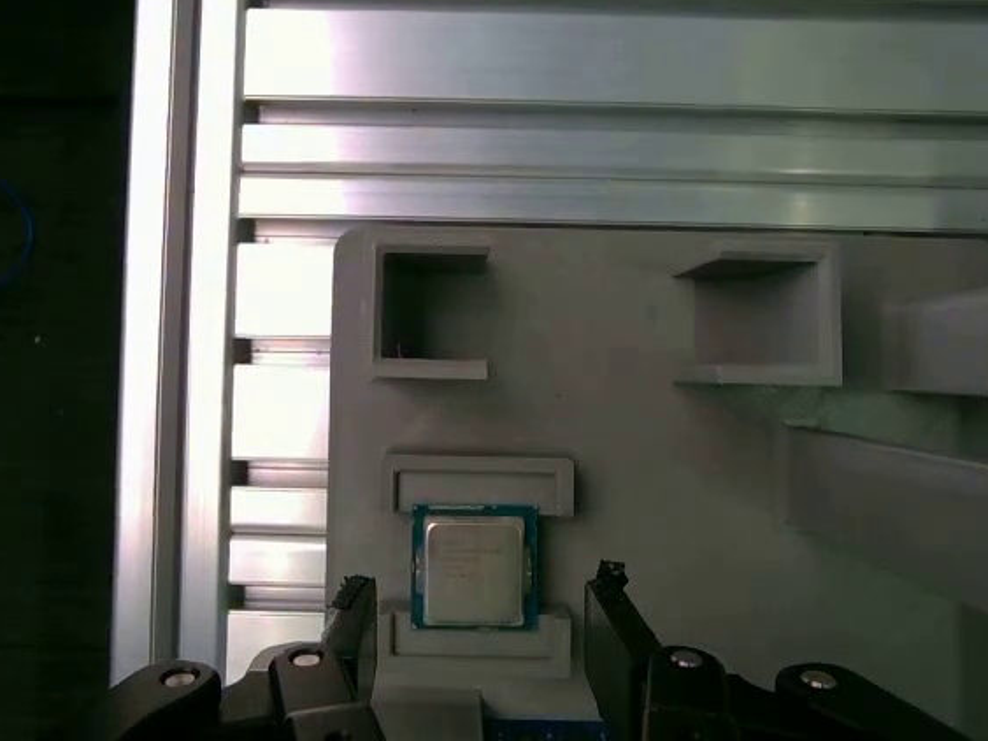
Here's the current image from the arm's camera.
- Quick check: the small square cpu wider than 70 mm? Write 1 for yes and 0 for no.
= 0
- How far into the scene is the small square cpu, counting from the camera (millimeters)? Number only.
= 205
